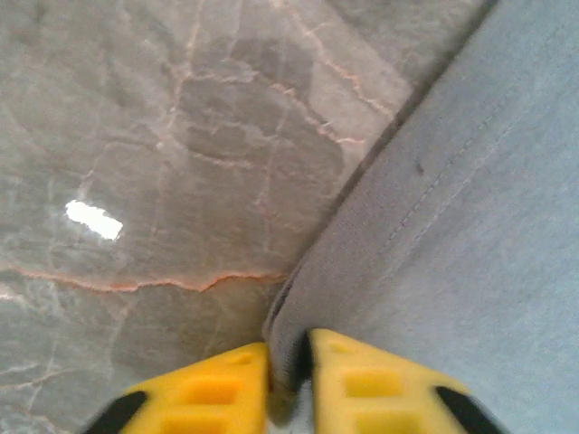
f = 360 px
1. Would the point at x=370, y=266 be more than 0.05 m from the camera in this shot? True or false?
True
2. Give me the direct distance from the point at x=228, y=307 to the point at x=441, y=69. Roughly is fine.
0.07 m
3. How far do you reckon the point at x=110, y=51 is from the point at x=499, y=147? Roughly is fine.
0.08 m
4. Estimate the camera's range to the point at x=499, y=147. Roughly is fine.
0.08 m
5. distance camera the point at x=441, y=180
Roughly is fine.
0.08 m
6. Looking at this photo, what's the depth of the point at x=228, y=307? Roughly is fine.
0.09 m
7. Find the depth of the point at x=441, y=69. Roughly is fine.
0.08 m
